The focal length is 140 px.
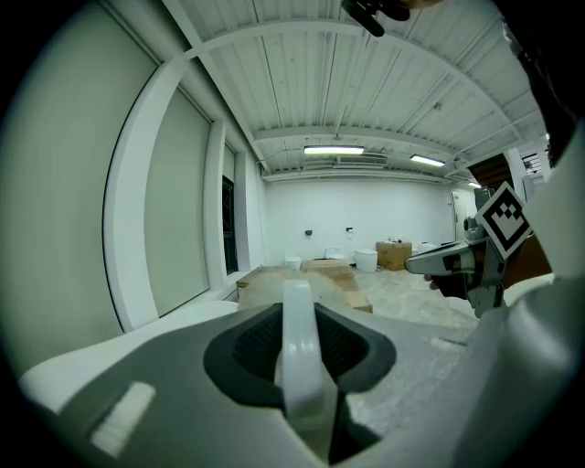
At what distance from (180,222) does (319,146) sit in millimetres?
2408

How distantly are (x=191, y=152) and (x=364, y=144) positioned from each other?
3.115m

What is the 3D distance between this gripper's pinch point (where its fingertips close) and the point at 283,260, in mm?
3463

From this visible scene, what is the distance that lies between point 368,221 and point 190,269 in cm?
386.0

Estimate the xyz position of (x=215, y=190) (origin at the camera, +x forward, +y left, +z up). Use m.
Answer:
(1.358, 0.879, 0.511)

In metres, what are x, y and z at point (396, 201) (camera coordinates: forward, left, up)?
(3.414, -2.922, 1.022)

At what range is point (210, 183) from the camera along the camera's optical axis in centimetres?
135.3

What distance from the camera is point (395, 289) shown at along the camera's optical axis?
6.139 feet

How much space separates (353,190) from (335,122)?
1994 mm

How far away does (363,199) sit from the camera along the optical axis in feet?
11.390

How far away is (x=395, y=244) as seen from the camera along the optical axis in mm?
2736

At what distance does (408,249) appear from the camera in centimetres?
268.6

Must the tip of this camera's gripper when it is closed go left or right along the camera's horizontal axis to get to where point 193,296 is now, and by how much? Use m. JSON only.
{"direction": "left", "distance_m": 0.976}

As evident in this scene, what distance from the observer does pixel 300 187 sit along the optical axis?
11.736 feet

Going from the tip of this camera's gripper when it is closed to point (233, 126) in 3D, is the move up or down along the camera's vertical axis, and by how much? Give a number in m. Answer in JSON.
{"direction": "up", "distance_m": 1.665}

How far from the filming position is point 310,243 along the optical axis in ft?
11.620

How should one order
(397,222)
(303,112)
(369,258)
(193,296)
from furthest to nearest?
(397,222), (369,258), (303,112), (193,296)

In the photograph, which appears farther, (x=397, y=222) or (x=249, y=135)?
(x=397, y=222)

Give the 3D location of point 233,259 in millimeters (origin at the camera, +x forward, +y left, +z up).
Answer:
(2149, 1013, -369)

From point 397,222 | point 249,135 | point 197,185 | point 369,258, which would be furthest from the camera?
point 397,222

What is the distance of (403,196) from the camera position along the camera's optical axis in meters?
3.405

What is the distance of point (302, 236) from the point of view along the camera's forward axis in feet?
11.645

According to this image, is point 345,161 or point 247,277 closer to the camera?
point 247,277

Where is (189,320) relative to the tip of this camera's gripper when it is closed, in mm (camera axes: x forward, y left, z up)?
(544, 659, -465)

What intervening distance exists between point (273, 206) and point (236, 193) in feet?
4.789

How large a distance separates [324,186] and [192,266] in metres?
3.421
